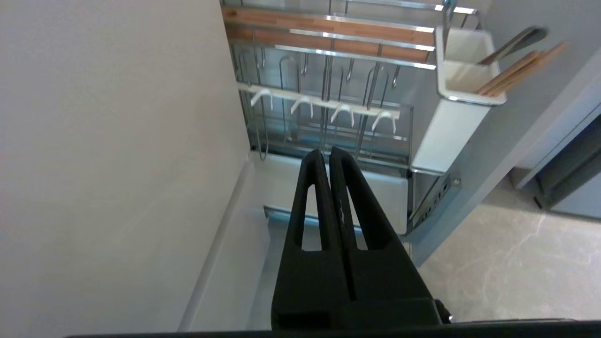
measured depth of the rack at (328, 42): 0.471 meters.
measured depth of the utensil cup at (450, 122): 0.411 meters.
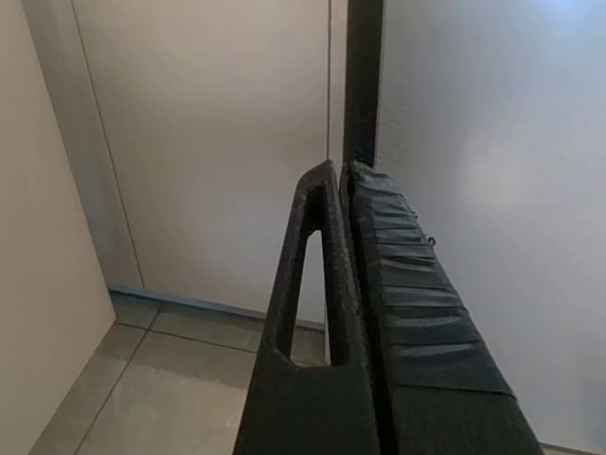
measured depth of the surface at (146, 284): 0.975 meters.
measured depth of the surface at (325, 57): 0.651 meters.
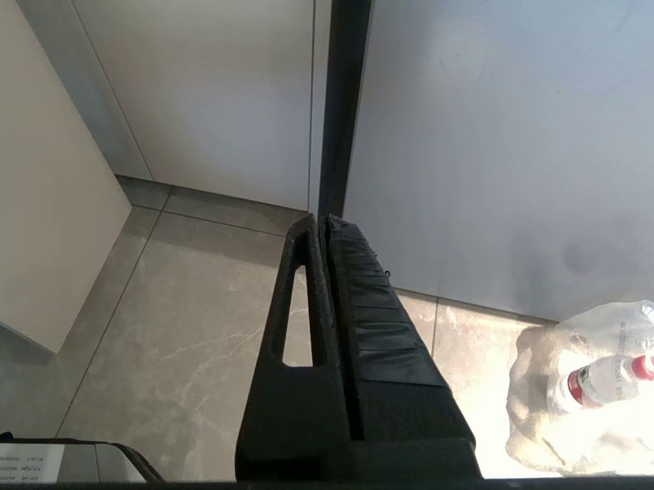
measured depth of the floor at (190, 327): 0.804 meters.
measured depth of the surface at (14, 184): 0.508 meters.
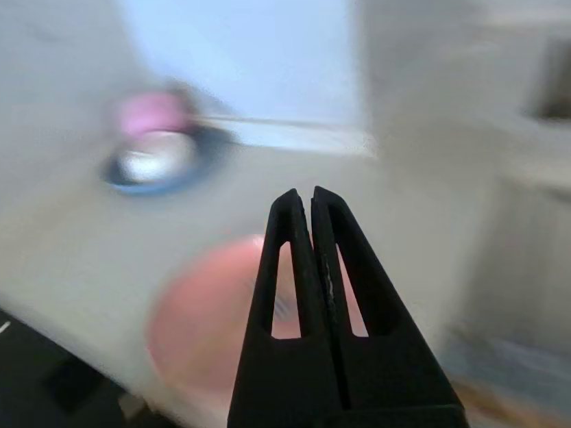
measured depth of the plate at (207, 306): 0.414 meters.
measured depth of the surface at (464, 261): 0.420 meters.
